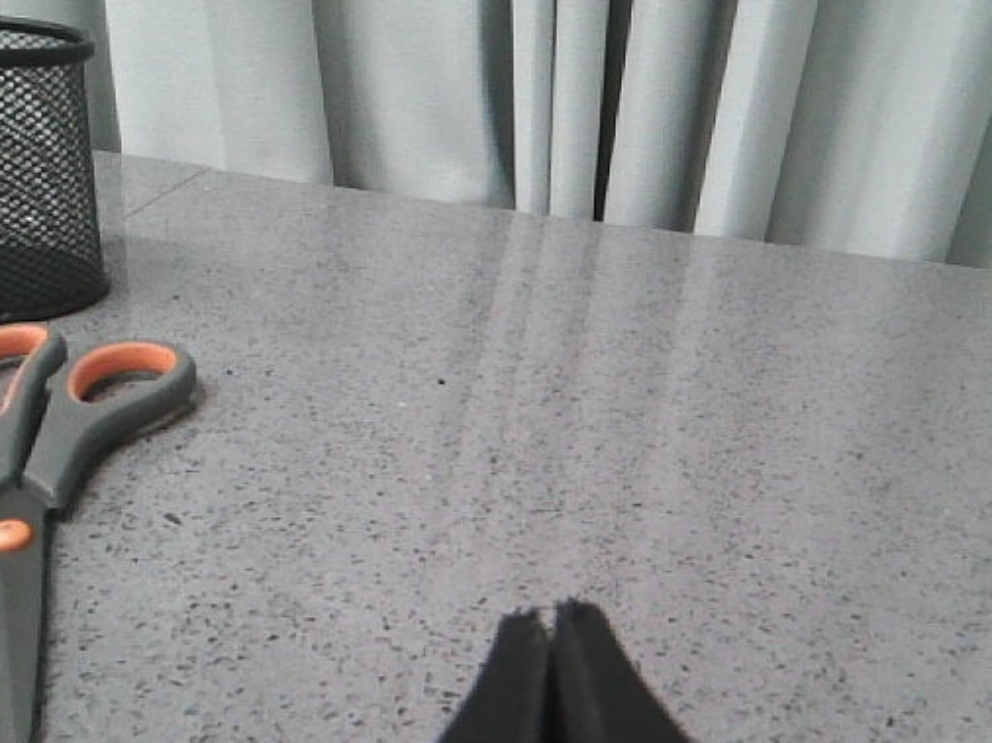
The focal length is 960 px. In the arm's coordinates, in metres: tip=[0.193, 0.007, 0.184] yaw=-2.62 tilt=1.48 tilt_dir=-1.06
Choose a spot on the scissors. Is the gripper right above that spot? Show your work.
Scissors: pixel (18, 498)
Spot straight below the gripper: below the picture
Offset right in the picture ≈ -0.132 m
Offset up in the picture ≈ 0.128 m
Picture right, in the arm's axes = (cos(yaw), sin(yaw)) = (cos(-2.62), sin(-2.62)) = (-0.867, -0.498)
Picture up, in the arm's axes = (-sin(yaw), cos(yaw)) = (0.498, -0.867)
Move = offset right · picture right + offset up · picture up = -0.132 · (-0.867, -0.498) + 0.128 · (0.498, -0.867) = (0.178, -0.045) m
New position = tip + move = (0.193, 0.007) + (0.178, -0.045) = (0.371, -0.038) m
Distance to move = √(0.178² + (-0.045)²) = 0.184 m
Lined up (within 0.02 m)? 0.184 ≥ 0.02, so no
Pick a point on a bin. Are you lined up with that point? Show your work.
Bin: pixel (8, 169)
Spot straight below the gripper: below the picture
Offset right in the picture ≈ -0.191 m
Offset up in the picture ≈ 0.267 m
Picture right, in the arm's axes = (cos(yaw), sin(yaw)) = (cos(-2.62), sin(-2.62)) = (-0.867, -0.498)
Picture up, in the arm's axes = (-sin(yaw), cos(yaw)) = (0.498, -0.867)
Move = offset right · picture right + offset up · picture up = -0.191 · (-0.867, -0.498) + 0.267 · (0.498, -0.867) = (0.299, -0.136) m
New position = tip + move = (0.193, 0.007) + (0.299, -0.136) = (0.492, -0.129) m
Distance to move = √(0.299² + (-0.136)²) = 0.328 m
Lined up (within 0.02 m)? 0.328 ≥ 0.02, so no
